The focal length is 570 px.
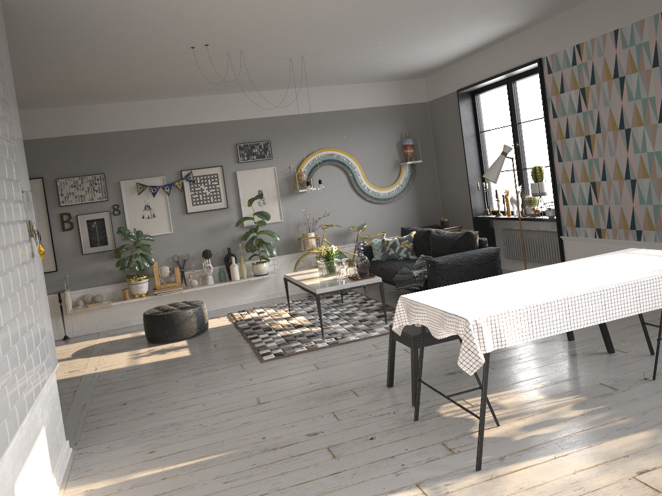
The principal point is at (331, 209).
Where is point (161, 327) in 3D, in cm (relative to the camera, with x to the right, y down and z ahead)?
(-190, 133, 641)

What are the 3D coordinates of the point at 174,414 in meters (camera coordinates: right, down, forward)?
(-1.16, 1.52, 4.23)

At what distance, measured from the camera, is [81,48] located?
16.4 feet

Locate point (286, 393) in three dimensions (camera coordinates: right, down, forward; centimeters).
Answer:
(-34, 141, 435)

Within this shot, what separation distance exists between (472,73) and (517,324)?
555cm

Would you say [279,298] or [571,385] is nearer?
[571,385]

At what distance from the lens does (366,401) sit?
3.98 metres

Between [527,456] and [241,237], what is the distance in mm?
5779

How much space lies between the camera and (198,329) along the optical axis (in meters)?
6.57

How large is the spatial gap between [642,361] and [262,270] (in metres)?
5.06

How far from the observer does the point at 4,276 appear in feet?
9.19

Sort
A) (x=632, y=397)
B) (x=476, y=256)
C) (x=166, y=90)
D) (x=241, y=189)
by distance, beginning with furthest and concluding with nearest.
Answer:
(x=241, y=189), (x=166, y=90), (x=476, y=256), (x=632, y=397)

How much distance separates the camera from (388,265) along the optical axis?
7407 millimetres

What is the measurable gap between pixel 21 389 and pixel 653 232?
5227 millimetres

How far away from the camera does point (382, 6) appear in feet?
16.3

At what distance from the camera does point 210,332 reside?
671cm

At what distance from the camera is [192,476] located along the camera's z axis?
3.24 m

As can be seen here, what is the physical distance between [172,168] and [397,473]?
587 centimetres

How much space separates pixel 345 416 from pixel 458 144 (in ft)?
17.9

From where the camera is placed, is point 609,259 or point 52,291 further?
point 52,291

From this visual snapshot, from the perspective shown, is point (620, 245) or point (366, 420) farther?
point (620, 245)

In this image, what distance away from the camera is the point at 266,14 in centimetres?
474

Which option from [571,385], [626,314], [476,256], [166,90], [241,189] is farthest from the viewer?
[241,189]
